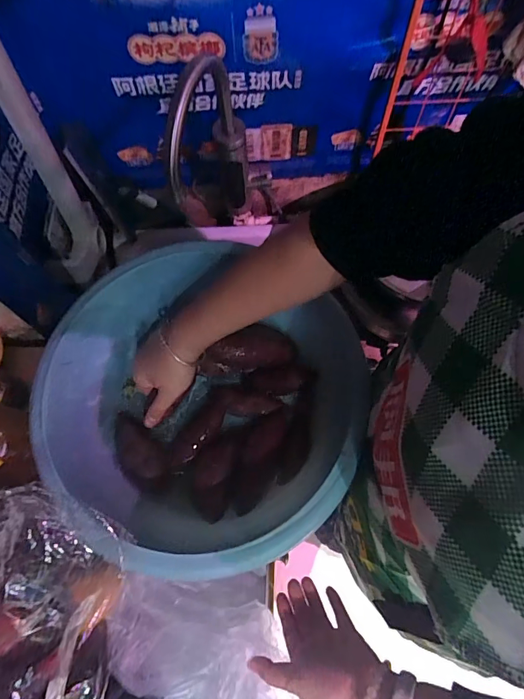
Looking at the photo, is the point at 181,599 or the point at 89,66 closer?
the point at 181,599

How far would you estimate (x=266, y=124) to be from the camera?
738 millimetres

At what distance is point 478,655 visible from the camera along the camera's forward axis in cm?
21.6

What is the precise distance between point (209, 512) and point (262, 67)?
648mm

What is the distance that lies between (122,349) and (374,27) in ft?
1.92

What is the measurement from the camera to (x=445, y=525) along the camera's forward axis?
0.23 metres

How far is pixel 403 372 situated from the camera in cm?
30.6

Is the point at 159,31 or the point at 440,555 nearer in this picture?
the point at 440,555

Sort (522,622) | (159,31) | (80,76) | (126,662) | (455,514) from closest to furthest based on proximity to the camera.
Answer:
(522,622), (455,514), (126,662), (159,31), (80,76)

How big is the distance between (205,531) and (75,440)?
19.3cm

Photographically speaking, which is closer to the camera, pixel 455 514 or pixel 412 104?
pixel 455 514

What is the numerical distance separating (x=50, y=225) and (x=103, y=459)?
37.1cm

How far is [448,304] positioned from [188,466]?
40.4 centimetres

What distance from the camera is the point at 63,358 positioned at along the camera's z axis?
0.50m

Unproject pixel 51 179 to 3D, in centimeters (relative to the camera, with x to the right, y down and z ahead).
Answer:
(-30.4, -24.7, 60.2)

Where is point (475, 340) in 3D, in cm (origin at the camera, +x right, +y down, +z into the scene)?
(11.6, -0.5, 22.5)

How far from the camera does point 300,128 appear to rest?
75.2cm

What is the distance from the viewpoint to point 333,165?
84.8 centimetres

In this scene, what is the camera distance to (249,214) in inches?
36.68

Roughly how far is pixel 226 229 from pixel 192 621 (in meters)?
0.74

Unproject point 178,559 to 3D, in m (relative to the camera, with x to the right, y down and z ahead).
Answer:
(-0.081, 0.203, 0.402)

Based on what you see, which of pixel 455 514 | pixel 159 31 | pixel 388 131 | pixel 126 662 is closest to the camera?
pixel 455 514

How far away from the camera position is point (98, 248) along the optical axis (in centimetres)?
74.3
